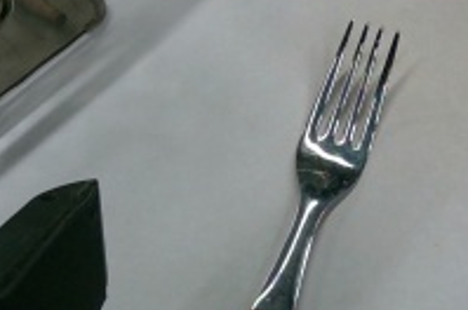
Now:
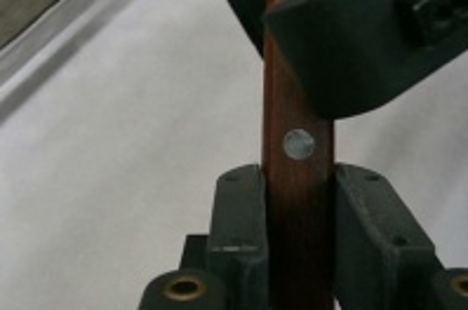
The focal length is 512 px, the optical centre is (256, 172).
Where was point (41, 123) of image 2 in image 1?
out of view
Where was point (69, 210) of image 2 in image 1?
out of view
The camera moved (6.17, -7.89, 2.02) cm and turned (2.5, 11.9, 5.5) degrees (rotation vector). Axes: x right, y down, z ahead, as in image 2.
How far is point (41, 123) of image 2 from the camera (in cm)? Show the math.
In image 1: out of view, so can't triangulate
Estimated depth ≈ 20.7 cm
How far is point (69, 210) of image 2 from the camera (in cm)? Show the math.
In image 1: out of view, so can't triangulate
Estimated depth ≈ 19.3 cm
